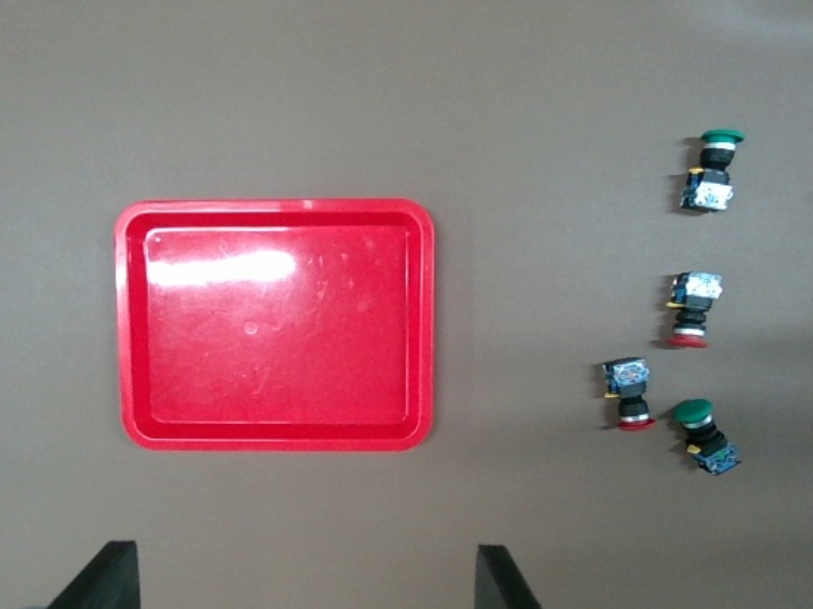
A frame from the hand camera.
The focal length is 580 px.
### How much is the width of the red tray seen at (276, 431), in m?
About 0.336 m.

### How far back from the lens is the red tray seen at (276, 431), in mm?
Estimated at 633 mm.

